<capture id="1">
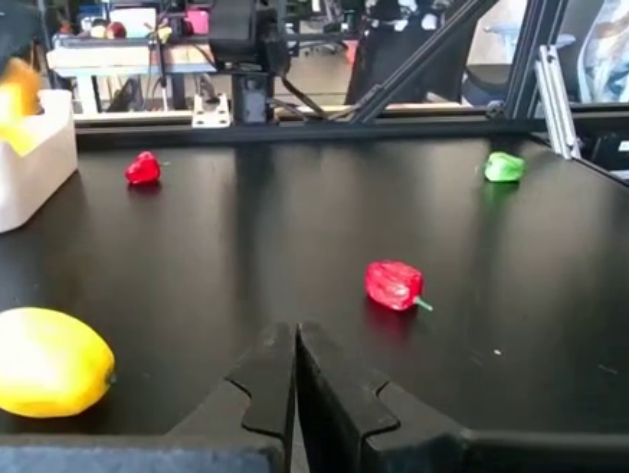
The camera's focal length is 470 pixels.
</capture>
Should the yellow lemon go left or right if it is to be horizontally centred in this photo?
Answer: right
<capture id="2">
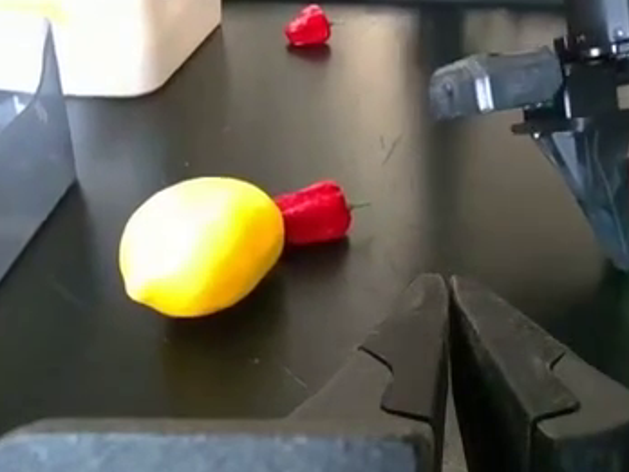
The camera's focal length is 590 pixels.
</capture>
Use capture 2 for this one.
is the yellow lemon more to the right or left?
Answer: left
